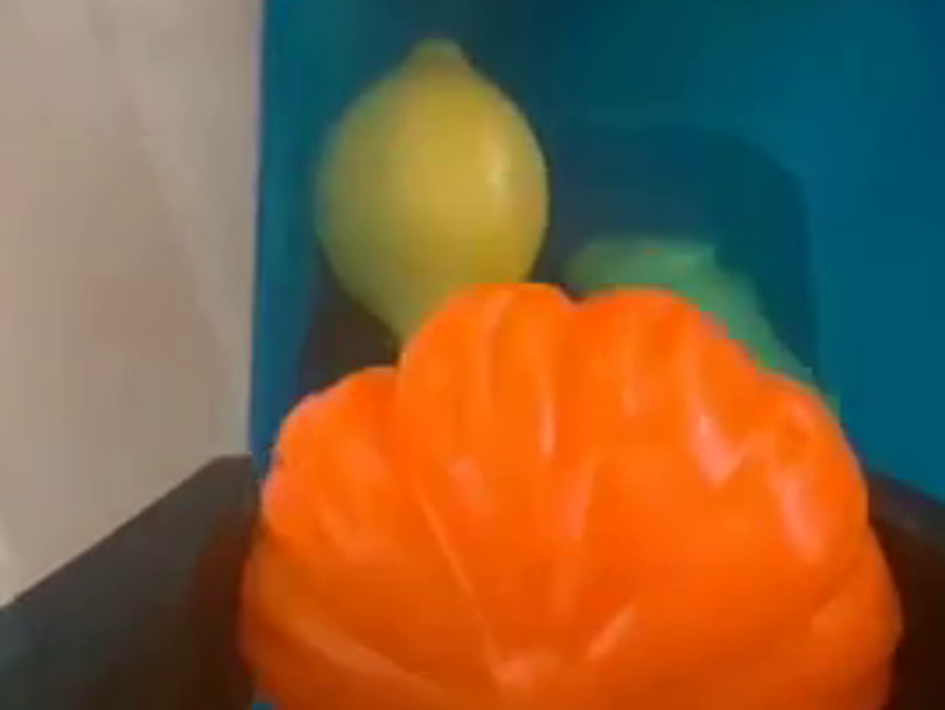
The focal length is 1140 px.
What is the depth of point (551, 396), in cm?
8.3
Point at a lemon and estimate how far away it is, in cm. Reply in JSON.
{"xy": [432, 173], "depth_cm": 19.8}
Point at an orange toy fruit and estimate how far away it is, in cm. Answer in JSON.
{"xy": [572, 617], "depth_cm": 7.5}
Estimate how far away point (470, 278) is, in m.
0.200
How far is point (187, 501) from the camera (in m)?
0.092
